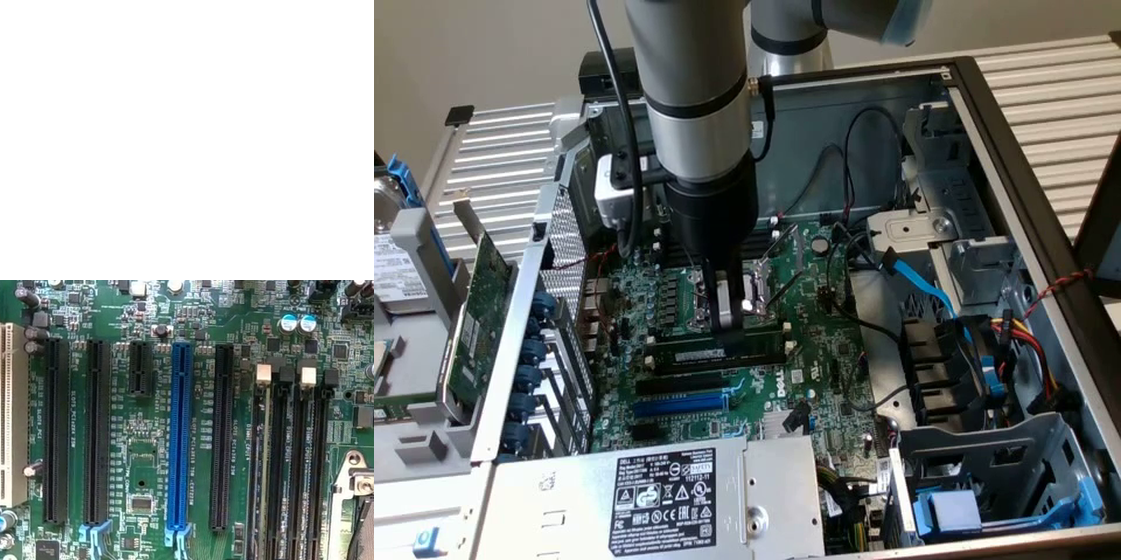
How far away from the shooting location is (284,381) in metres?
0.161

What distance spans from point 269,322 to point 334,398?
0.050 m

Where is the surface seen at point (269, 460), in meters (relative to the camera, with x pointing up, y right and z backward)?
(-0.020, 0.041, -0.179)

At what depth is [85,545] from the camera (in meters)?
0.191

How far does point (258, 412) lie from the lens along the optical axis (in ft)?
0.587

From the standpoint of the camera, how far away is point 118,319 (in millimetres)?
187

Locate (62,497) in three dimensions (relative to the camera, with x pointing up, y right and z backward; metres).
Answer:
(-0.039, -0.061, -0.188)

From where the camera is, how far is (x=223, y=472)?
180mm

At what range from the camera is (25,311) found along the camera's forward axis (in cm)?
19.0

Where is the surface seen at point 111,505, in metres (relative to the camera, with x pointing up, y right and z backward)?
(-0.044, -0.038, -0.189)

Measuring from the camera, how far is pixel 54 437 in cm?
18.5

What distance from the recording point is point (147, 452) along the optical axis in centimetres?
18.7

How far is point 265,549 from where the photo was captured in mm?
180

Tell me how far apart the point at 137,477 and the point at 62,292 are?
0.325ft

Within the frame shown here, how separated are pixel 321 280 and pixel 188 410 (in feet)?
0.282

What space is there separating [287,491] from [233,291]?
0.104 metres

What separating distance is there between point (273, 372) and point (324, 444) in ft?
0.146

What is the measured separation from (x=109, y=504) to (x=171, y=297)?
0.109 metres
